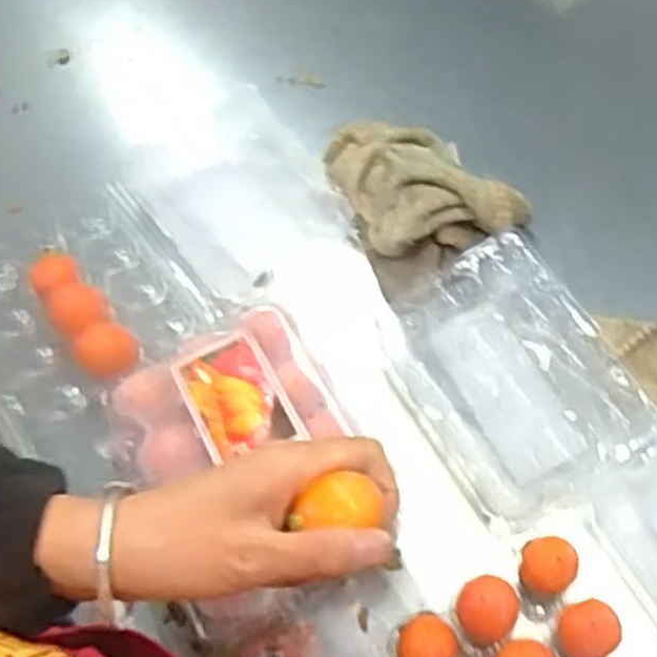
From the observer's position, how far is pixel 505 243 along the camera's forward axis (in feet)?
2.145

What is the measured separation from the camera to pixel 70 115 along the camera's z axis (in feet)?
2.895

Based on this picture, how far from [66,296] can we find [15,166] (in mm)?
214

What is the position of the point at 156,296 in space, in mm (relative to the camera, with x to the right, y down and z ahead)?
(-146, -29, 744)

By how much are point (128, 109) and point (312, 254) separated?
276 mm

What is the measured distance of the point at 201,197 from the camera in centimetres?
77.8

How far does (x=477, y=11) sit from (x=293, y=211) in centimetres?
33.9

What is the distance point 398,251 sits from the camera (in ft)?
2.282

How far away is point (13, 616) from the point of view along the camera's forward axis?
38.4cm

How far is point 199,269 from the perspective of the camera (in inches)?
29.28

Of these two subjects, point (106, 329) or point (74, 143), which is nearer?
point (106, 329)

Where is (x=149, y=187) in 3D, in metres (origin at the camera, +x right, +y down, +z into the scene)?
(-0.166, -0.134, 0.805)

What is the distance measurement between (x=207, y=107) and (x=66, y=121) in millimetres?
155

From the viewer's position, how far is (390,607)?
0.592 m

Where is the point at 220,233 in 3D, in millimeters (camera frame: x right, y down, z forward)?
(-96, -87, 769)

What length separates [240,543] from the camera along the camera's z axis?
0.385 metres

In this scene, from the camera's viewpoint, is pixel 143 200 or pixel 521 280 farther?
pixel 143 200

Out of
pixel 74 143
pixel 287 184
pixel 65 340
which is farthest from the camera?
pixel 74 143

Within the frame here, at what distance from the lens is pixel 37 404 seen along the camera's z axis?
0.695 metres

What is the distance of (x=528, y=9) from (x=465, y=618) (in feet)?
2.145

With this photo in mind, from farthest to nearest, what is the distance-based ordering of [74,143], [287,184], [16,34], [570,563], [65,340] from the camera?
[16,34] > [74,143] > [287,184] > [65,340] > [570,563]

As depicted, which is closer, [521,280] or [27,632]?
[27,632]

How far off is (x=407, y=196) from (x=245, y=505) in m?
0.350
